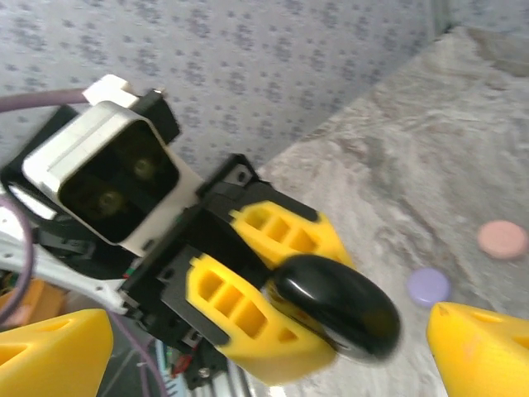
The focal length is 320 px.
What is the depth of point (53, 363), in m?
0.070
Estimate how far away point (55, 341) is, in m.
0.072
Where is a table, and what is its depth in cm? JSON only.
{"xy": [397, 183], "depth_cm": 52.4}
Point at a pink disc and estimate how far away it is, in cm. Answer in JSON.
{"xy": [502, 238], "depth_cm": 38.2}
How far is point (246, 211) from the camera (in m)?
0.145
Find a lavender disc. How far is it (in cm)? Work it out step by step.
Pixel: (428, 287)
Edges: (409, 294), (446, 278)
Size in the image = √((446 - 409)² + (294 - 278)²) = 40 px
Actual size ≈ 4.7 cm
Distance from the camera = focal length · actual size / size in the image = 320 · 4.7 / 40 = 37.6 cm
